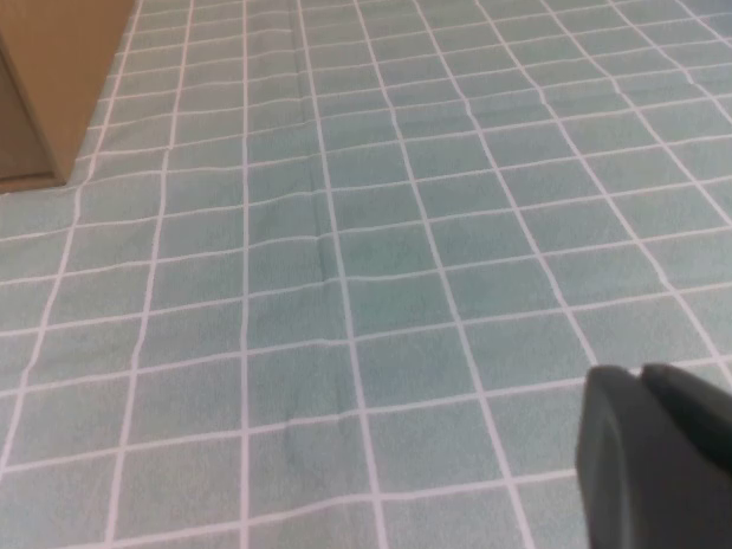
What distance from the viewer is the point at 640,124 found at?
0.43 metres

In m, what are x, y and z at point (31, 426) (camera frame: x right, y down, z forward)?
(-0.139, 0.063, 0.297)

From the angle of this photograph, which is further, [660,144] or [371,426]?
[660,144]

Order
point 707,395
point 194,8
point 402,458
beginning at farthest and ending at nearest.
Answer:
point 194,8, point 402,458, point 707,395

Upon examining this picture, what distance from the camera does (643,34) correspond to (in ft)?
1.71

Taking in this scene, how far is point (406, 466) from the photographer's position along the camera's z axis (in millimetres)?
268

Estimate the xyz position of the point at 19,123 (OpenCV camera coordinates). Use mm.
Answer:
(-192, -84, 399)

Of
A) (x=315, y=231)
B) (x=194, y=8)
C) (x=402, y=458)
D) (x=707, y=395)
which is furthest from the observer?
(x=194, y=8)

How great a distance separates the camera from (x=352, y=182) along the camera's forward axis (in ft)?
1.35

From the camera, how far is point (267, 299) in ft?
1.12

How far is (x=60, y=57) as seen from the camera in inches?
17.32

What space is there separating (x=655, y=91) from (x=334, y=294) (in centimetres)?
26.4

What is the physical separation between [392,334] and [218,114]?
0.786 feet

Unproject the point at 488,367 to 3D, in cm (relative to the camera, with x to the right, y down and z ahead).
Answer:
(5.2, 3.9, 30.0)

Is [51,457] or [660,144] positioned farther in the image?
[660,144]

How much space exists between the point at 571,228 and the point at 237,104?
0.811 ft

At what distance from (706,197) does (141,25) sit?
0.46m

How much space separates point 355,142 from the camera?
443mm

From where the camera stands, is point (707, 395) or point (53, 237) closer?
point (707, 395)

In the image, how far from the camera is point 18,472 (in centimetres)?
28.0

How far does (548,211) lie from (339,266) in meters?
0.11

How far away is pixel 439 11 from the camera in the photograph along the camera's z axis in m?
0.58

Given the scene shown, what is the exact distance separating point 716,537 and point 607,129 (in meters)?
0.40
